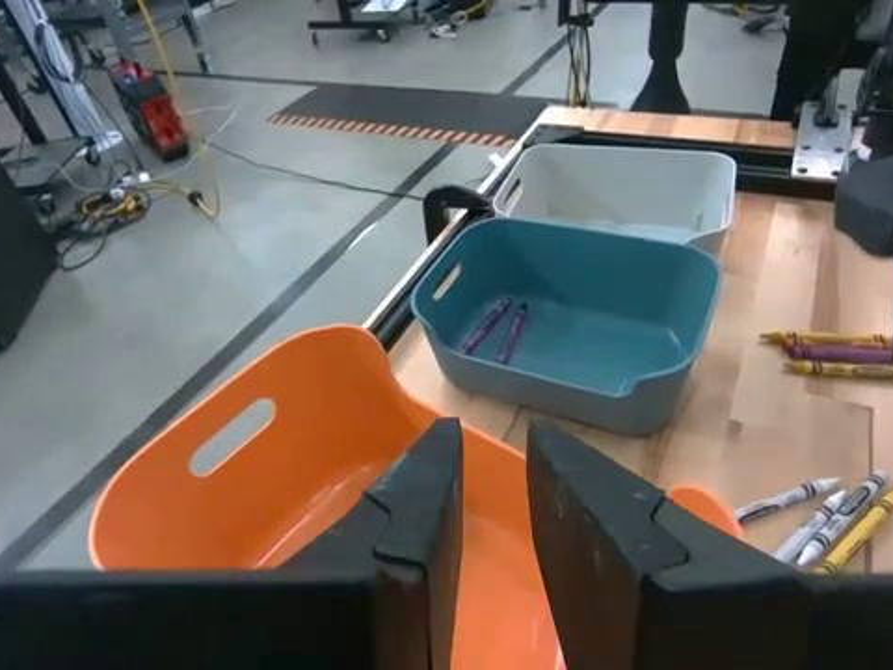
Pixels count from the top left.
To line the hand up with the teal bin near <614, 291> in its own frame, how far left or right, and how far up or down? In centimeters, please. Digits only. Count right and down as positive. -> 13.2, 7.6
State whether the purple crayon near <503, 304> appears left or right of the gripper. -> right
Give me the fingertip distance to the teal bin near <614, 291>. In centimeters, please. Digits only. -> 41.4
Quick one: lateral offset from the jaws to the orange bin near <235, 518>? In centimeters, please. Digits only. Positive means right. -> -13.7
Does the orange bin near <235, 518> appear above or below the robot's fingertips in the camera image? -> below
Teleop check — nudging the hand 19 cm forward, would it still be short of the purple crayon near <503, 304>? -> yes
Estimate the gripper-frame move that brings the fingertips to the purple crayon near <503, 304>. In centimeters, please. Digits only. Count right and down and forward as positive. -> 4.4, 9.8, 42.0
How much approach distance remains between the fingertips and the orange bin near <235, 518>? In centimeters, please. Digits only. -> 21.2
